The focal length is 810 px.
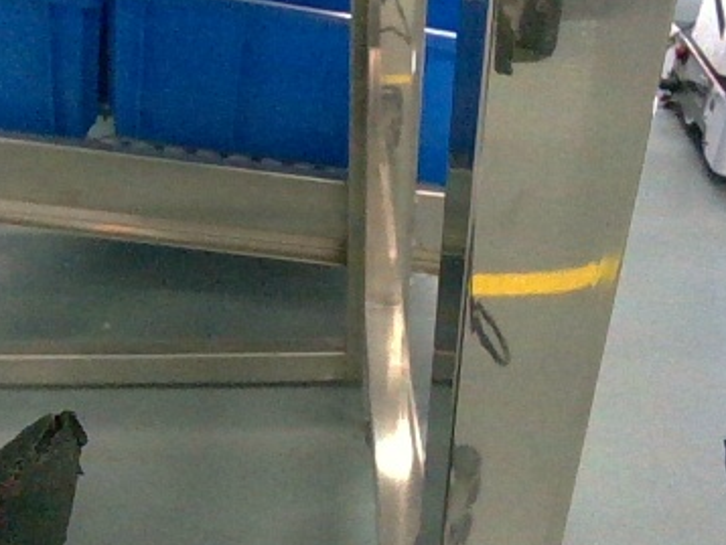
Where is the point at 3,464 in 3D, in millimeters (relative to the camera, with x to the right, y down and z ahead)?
(-40, 21, 88)

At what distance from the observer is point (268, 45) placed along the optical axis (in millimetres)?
843

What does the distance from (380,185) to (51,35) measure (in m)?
0.372

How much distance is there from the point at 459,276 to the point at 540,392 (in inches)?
1.73

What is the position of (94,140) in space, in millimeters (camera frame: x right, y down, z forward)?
(-291, -143, 865)

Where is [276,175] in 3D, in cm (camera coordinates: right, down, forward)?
(-9.3, -10.4, 86.4)

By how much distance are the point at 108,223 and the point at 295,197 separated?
0.208 m

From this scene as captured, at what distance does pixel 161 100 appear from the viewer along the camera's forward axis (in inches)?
33.93

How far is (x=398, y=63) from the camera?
727 mm

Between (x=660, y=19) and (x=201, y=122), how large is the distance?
75.7 cm

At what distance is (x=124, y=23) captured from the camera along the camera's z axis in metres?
0.811

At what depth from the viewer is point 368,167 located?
76.4 centimetres

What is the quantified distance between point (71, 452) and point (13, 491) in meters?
0.021

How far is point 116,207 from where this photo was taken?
0.875 m

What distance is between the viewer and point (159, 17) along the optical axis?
31.93 inches

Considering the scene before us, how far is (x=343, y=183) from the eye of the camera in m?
0.877

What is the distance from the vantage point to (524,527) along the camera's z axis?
0.264 m
